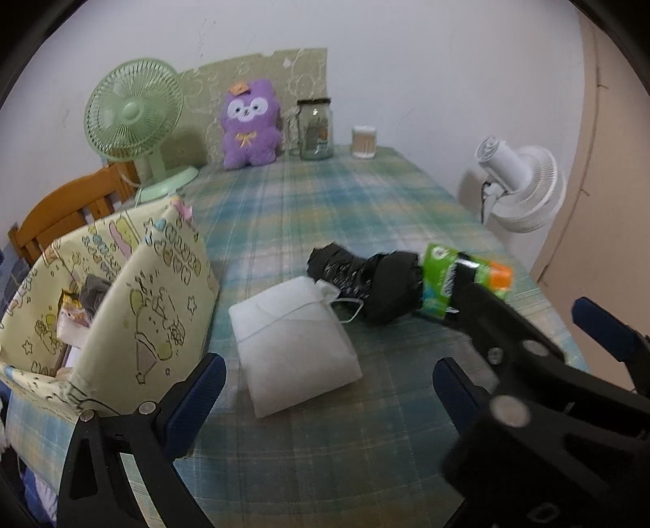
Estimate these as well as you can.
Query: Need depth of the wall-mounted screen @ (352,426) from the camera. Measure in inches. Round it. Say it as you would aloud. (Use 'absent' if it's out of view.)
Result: absent
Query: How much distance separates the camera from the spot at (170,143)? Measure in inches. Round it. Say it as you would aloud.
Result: Nineteen inches.
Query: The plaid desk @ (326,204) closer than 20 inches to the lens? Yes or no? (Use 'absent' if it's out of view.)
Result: Yes.
